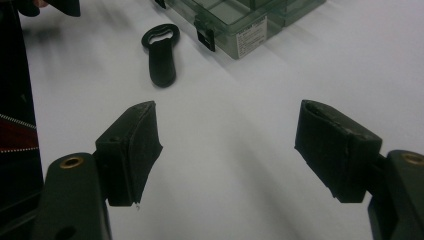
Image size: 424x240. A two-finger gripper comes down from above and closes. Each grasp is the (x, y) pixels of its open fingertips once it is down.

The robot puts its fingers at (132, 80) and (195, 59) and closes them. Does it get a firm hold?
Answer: Yes

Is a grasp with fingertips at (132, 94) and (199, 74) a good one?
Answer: No

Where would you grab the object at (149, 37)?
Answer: [[136, 59], [184, 48]]

